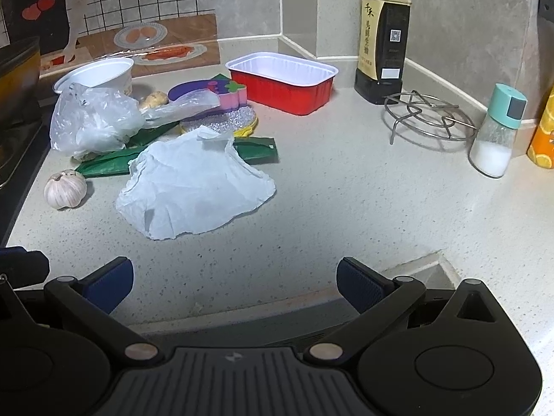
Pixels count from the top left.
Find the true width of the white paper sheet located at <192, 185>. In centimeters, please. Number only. 13.7
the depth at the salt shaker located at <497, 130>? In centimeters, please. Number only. 28.4
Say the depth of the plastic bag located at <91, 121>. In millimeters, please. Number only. 346
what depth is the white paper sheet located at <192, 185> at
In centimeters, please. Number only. 33.1
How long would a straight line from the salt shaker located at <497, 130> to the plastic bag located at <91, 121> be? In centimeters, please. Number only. 50.3
